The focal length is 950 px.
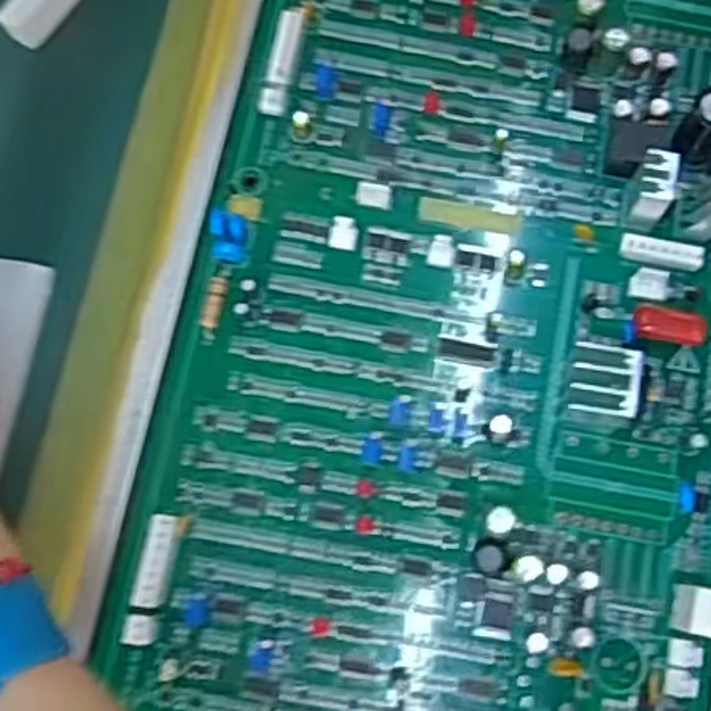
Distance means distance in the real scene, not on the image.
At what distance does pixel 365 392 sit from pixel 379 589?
63 millimetres

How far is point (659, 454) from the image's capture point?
30.5 cm

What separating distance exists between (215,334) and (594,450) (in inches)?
5.12

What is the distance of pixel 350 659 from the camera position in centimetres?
29.9

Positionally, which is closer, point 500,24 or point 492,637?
point 492,637

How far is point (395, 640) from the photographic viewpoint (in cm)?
29.9

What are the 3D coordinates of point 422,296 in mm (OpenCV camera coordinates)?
(24, -20, 321)

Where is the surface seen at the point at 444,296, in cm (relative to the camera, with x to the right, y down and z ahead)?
(3.1, -2.0, 32.0)

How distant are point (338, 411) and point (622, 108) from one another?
14.2 cm

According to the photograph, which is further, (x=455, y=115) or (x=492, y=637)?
(x=455, y=115)

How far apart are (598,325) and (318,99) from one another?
0.413 ft

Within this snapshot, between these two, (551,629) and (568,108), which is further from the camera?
(568,108)

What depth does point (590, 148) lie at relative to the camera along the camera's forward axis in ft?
1.074

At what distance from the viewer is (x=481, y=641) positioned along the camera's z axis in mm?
297

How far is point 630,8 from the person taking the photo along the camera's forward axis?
33.9cm

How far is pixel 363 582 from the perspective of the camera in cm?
30.3

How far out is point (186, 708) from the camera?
29.9cm

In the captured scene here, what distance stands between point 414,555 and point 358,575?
0.060ft

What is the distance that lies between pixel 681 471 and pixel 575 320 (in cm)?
6.1

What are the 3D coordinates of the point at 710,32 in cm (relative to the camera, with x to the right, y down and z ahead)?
(13.1, -11.9, 33.4)

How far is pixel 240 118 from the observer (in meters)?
0.340
